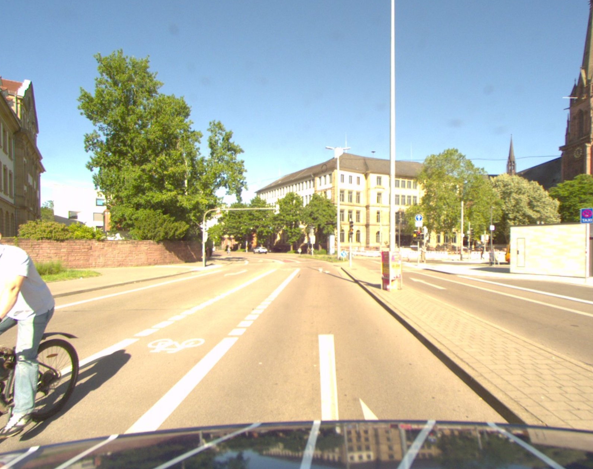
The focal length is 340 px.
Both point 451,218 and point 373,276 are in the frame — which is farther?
point 451,218

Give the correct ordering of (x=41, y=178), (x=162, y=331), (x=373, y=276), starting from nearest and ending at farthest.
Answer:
(x=162, y=331) → (x=373, y=276) → (x=41, y=178)

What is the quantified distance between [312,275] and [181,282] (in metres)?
7.22

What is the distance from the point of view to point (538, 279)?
16.2 metres

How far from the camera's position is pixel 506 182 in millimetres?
64912

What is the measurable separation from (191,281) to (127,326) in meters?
10.8

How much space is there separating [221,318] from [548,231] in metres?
18.3

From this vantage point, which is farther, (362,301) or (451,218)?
(451,218)

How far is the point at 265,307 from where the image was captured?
978 centimetres

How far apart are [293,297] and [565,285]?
1190 cm

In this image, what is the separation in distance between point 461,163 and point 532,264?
174ft

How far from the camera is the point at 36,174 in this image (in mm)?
53956

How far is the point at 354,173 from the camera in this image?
7921cm

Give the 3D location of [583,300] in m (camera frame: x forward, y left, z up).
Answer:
(10.15, -9.21, -2.10)

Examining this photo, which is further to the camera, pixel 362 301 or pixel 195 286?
pixel 195 286

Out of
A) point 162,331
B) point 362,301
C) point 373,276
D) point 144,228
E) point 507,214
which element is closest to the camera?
point 162,331

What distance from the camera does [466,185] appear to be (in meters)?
60.4

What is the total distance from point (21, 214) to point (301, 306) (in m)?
45.9

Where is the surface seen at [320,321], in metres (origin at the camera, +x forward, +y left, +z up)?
(7.66, -0.58, -1.99)

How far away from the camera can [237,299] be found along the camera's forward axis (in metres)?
11.6

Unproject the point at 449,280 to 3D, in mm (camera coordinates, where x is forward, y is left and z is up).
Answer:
(16435, -7703, -2337)

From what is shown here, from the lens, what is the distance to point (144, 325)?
317 inches

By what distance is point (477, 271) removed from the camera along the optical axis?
22.0 m
